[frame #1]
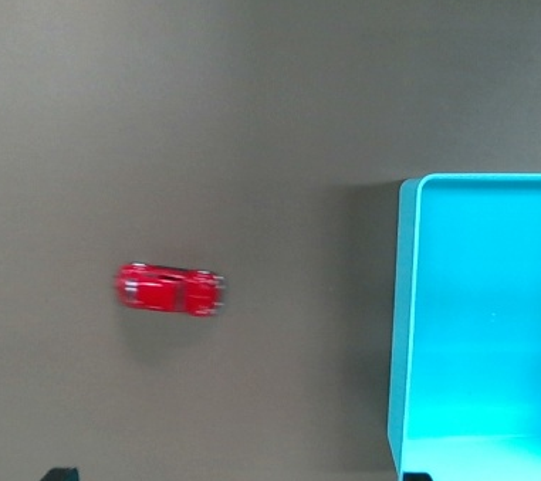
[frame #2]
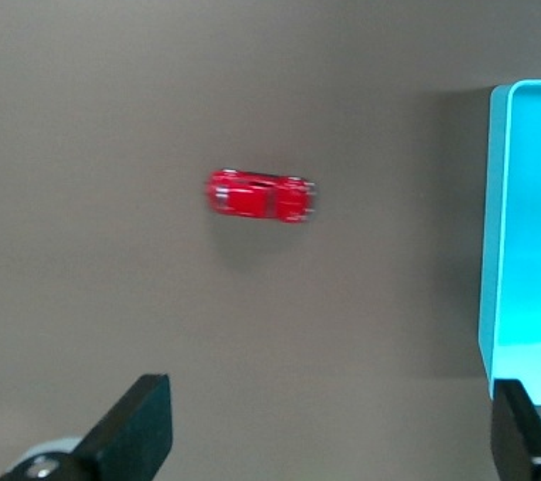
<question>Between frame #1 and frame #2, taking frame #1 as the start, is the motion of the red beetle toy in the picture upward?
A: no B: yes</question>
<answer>B</answer>
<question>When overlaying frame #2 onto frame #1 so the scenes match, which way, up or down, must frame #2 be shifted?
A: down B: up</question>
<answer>A</answer>
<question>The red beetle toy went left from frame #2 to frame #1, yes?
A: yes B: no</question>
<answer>A</answer>
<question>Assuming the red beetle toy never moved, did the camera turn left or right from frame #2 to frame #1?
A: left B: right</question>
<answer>B</answer>
